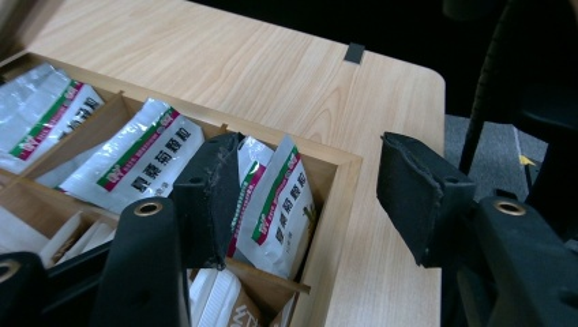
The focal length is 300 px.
Where along the depth axis is the spot at [149, 51], counting from the camera?
Answer: About 33.7 cm from the camera.
Find any sachets. Give the pixel, then the depth in centimeters.
Answer: [284, 205], 14.7 cm
I'm checking: the spot at [322, 158] further than 30 cm from the camera?
Answer: no
